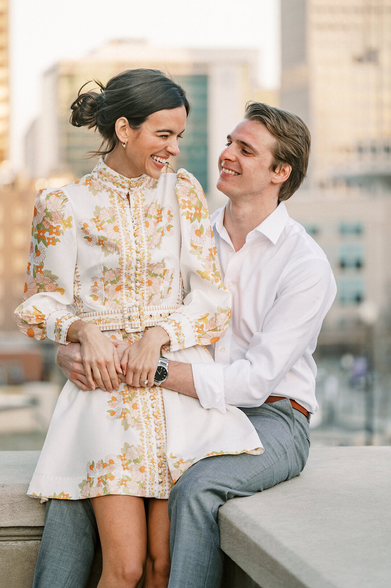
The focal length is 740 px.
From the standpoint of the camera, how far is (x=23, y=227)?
6775cm

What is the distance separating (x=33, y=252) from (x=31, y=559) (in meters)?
0.96

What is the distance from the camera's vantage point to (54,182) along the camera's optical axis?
62.9 m

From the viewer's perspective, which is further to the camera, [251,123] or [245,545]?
[251,123]

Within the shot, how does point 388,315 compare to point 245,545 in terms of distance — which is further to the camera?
point 388,315

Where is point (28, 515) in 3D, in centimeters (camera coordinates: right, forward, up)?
(-51, 225, -67)

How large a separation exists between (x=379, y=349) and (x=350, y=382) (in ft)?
38.2

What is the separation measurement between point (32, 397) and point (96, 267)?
114 ft

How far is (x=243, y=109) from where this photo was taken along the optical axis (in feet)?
9.46

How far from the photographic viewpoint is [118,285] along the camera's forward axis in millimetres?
2264

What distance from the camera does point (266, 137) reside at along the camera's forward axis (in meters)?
2.65

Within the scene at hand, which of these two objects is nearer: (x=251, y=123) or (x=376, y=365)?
(x=251, y=123)

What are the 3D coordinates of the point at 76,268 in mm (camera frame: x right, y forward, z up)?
(-369, 2288, 78)

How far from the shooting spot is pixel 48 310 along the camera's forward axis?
225 cm

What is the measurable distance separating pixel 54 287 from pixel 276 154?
0.96 meters

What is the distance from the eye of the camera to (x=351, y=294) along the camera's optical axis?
6166 centimetres

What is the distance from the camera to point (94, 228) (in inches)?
89.6

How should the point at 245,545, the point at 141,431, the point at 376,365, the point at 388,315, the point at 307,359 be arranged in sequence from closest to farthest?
the point at 245,545
the point at 141,431
the point at 307,359
the point at 376,365
the point at 388,315

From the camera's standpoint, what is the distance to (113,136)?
238cm

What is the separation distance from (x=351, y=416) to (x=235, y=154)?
1174 inches

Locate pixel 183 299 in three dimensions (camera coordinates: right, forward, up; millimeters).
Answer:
(-37, 2367, -19)

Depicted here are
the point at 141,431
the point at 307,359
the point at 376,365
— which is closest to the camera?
the point at 141,431

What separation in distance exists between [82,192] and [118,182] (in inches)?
4.8
